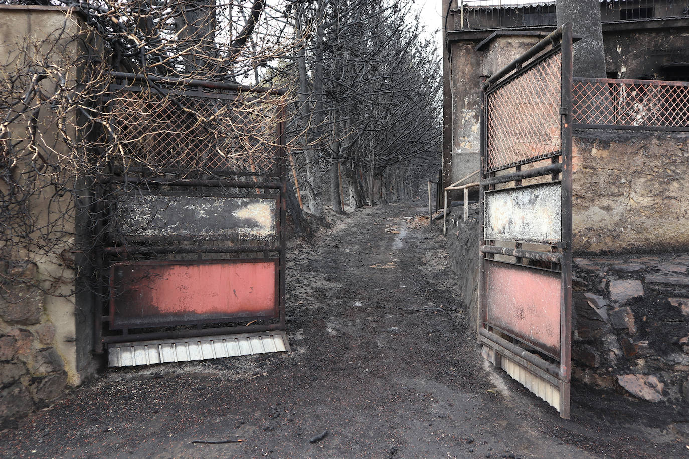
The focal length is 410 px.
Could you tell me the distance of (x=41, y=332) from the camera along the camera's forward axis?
3723mm

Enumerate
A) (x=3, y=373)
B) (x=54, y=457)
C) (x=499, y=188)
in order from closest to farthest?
(x=54, y=457)
(x=3, y=373)
(x=499, y=188)

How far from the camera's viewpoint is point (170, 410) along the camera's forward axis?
3582 millimetres

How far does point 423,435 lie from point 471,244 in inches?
153

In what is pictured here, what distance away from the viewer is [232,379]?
417 cm

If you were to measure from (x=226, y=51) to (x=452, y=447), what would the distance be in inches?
189

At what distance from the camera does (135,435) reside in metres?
3.21

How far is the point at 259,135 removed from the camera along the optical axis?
185 inches

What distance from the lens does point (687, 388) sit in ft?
11.5

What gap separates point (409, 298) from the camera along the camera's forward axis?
679cm

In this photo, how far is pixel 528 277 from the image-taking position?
12.5 feet

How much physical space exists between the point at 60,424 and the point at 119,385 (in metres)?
0.63

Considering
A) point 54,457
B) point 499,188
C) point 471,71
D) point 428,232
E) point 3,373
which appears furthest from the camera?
point 428,232

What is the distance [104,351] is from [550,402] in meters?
4.28

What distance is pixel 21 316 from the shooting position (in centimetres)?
367

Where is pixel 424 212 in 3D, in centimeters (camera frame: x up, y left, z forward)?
(97, -450, 2320)

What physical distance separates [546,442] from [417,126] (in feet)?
57.4

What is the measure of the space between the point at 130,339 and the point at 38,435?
3.98 ft

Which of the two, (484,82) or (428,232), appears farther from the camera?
(428,232)

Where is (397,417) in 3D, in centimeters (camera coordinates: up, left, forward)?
(-159, -45, 349)

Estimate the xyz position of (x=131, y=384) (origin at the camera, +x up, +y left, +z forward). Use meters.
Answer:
(-1.51, 2.07, 4.01)

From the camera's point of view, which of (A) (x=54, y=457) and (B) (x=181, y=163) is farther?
(B) (x=181, y=163)

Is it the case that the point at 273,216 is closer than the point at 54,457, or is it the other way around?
the point at 54,457
